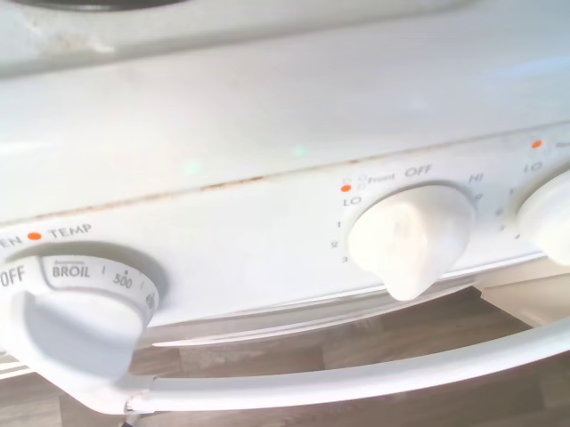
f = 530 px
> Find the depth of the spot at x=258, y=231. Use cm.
approximately 20.1 cm
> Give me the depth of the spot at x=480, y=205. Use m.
approximately 0.217 m
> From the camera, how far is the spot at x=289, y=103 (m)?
approximately 0.161 m
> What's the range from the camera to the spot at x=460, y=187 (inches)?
approximately 8.0 in
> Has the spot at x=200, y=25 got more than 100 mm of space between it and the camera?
yes
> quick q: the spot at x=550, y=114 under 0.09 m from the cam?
no
